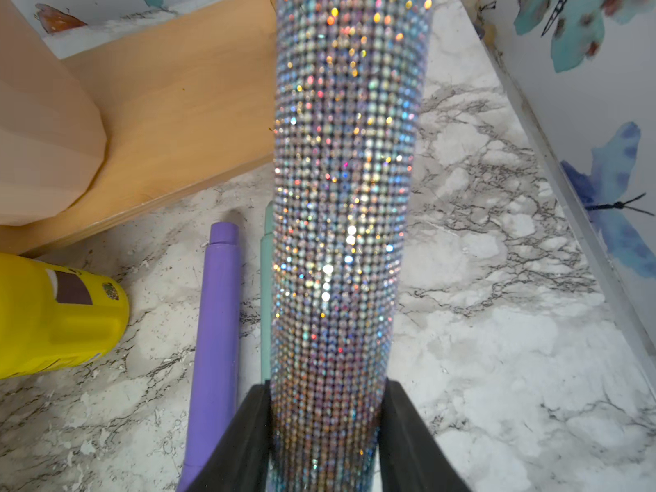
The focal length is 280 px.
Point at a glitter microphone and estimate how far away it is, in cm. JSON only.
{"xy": [343, 192], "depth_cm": 6.2}
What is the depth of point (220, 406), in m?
0.21
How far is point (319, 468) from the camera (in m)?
0.07
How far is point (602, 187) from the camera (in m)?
0.29
